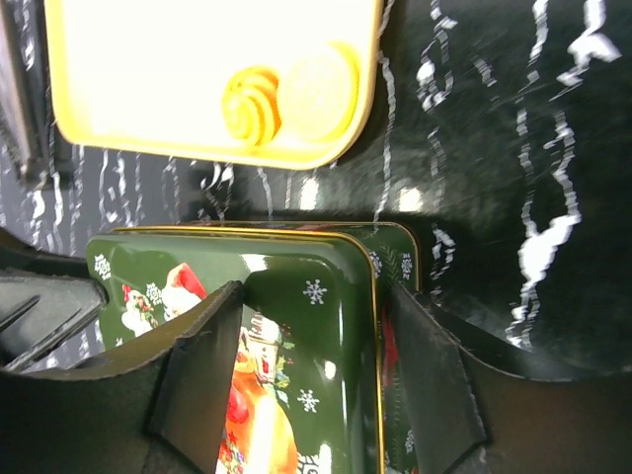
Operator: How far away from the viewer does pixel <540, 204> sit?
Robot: 14.3 centimeters.
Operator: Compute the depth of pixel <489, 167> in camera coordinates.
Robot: About 15.1 centimeters.
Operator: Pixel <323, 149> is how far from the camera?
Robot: I'd estimate 18.7 centimeters.
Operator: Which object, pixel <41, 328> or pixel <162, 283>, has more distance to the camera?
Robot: I'd go with pixel <41, 328>.
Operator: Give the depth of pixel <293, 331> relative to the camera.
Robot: The depth is 14.0 centimeters.
